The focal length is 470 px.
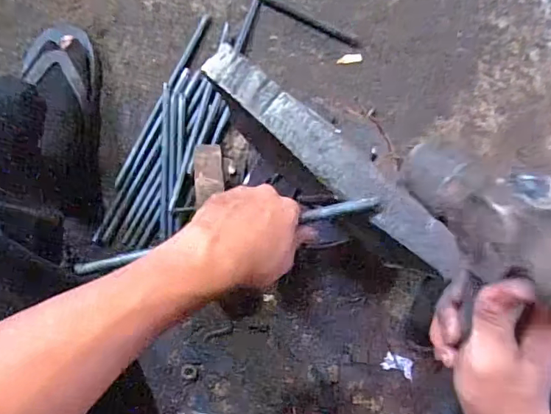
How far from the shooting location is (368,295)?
0.812 meters

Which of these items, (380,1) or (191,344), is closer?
(191,344)

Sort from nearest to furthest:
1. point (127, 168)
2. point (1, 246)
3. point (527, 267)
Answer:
point (527, 267)
point (1, 246)
point (127, 168)

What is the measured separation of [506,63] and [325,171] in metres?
0.612

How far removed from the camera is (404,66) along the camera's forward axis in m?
0.850

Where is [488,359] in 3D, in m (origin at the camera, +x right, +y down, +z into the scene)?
(0.114, 0.082, 0.250)

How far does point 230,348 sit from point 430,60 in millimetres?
607

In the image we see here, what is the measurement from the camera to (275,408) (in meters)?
0.781

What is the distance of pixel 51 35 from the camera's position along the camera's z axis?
28.91 inches

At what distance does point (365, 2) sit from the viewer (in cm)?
84.2

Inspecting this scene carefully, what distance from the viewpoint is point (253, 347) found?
783mm

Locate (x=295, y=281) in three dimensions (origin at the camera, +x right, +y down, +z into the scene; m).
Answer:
(0.034, 0.128, 0.793)

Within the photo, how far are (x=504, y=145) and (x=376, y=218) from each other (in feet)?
1.760

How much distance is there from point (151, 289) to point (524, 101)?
2.718 ft

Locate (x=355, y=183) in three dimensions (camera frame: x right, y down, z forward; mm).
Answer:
(75, -21, 452)

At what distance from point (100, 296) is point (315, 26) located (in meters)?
0.679

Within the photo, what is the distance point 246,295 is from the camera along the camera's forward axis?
0.782m

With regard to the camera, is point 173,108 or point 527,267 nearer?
point 527,267

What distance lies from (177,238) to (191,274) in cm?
3.7

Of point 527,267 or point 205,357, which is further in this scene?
point 205,357

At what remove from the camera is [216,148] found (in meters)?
0.649

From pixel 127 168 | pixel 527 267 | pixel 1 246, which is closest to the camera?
pixel 527 267

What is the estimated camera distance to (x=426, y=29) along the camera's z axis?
86.5cm
